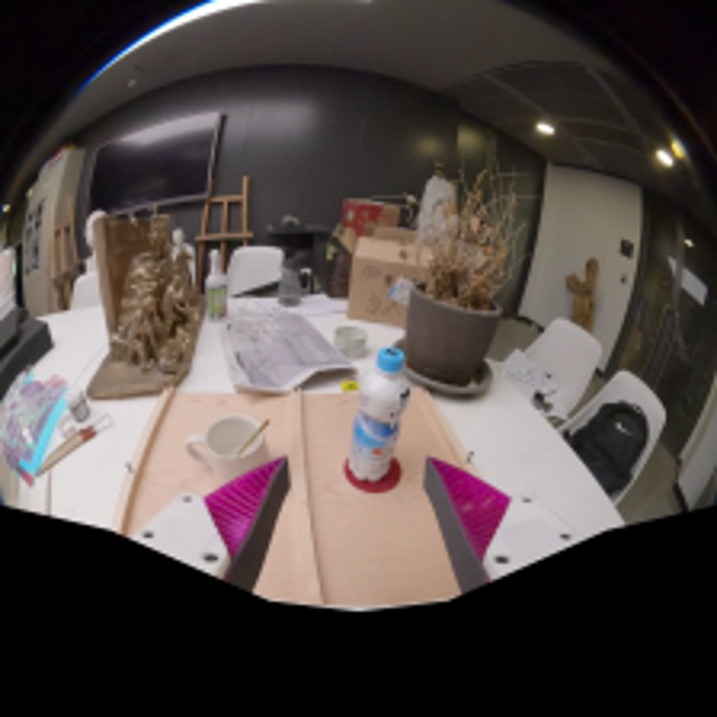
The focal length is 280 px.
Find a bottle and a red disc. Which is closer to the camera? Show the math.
Bottle: at (385, 392), depth ≈ 32.0 cm
Red disc: at (388, 481), depth ≈ 39.7 cm
Compare the depths: 32.0 < 39.7
Answer: bottle
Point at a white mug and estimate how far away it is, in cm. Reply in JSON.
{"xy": [238, 433], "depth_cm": 37.6}
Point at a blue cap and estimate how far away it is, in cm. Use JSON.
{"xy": [388, 360], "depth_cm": 31.5}
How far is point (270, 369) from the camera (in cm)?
60.4
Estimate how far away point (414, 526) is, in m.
0.332
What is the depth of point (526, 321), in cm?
359.0
